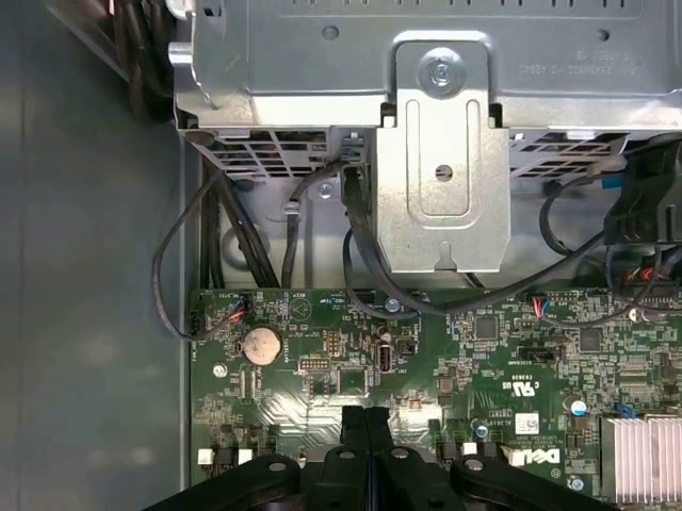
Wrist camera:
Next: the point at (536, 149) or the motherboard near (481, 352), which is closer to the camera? The point at (536, 149).
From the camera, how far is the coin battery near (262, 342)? 8.9 inches.
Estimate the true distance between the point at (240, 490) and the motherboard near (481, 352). 6.7 inches.
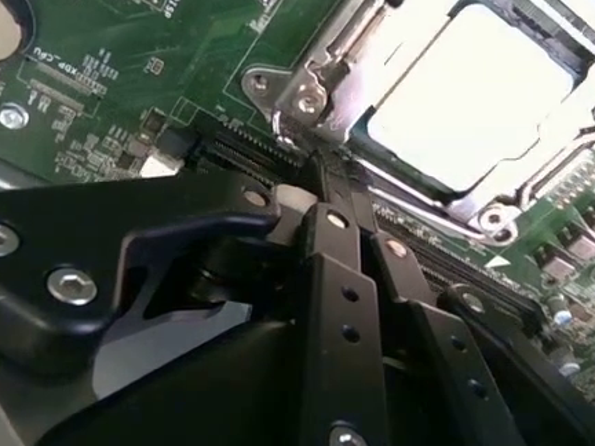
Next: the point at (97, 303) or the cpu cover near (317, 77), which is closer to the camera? The point at (97, 303).
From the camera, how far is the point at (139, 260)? 3.5 inches.
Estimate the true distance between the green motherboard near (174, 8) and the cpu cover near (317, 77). 1.6 inches.
